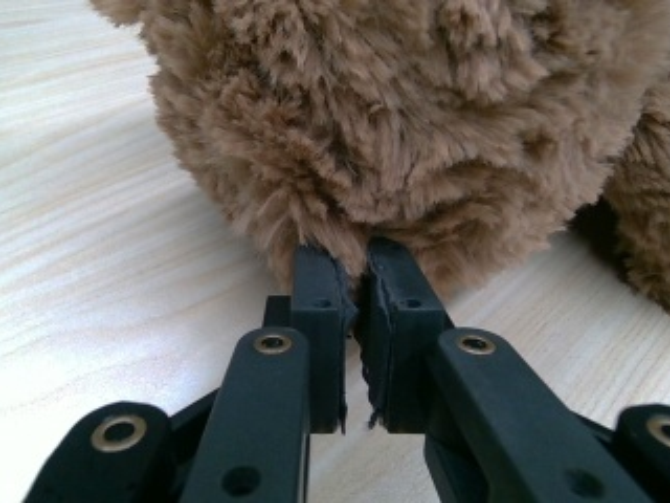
**Question:** In this photo, does point 30,225 lie less than 3 inches from the point the shot was taken from? Yes or no?
**Answer:** No.

**Question:** Looking at this photo, what's the depth of point 390,367, in inches? No need to be exact. Number only.
**Answer:** 3

**Question:** How far into the scene is point 350,279, counting from the camera, in inches? No need to be exact. Number only.
**Answer:** 4

**Question:** Estimate how far from the lens point 585,367 is. Answer in inches. No need to be exact. Number only.
**Answer:** 6

